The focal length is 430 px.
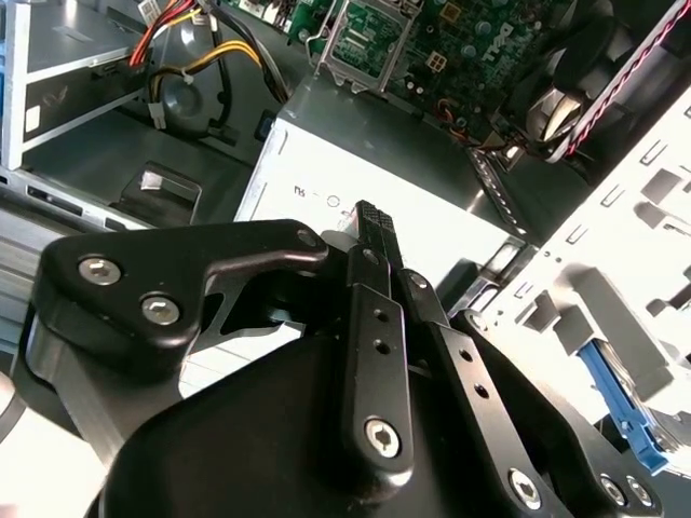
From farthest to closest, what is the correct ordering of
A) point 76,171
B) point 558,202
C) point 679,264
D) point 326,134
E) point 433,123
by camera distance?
point 679,264 → point 433,123 → point 76,171 → point 558,202 → point 326,134

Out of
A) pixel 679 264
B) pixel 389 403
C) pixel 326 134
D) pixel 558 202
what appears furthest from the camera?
pixel 679 264

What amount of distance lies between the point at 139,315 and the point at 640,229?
1.409ft

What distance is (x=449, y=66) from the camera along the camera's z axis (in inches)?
11.78

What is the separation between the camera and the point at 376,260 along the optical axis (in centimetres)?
12.3

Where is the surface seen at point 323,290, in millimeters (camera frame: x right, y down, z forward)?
(-5, 9, 114)

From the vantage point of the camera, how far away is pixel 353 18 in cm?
28.1

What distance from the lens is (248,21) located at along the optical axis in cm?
29.6

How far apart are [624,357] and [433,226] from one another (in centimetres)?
23.0

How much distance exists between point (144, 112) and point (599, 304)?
41.9cm

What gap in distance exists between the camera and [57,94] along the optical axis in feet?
0.723

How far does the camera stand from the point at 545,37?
0.285m

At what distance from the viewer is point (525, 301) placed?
0.719 feet

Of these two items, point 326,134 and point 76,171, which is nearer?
point 326,134

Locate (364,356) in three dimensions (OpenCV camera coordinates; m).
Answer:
(0.004, 0.018, 0.076)

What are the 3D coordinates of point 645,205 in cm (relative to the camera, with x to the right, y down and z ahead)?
(26.0, -4.5, 36.4)

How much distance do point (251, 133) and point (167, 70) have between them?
76 mm

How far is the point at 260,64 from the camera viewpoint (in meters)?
0.291

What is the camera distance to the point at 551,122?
0.720 ft

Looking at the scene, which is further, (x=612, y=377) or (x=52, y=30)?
(x=612, y=377)

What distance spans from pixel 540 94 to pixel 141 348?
25.3 centimetres

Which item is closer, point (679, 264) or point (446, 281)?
point (446, 281)

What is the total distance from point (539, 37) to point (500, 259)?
172mm
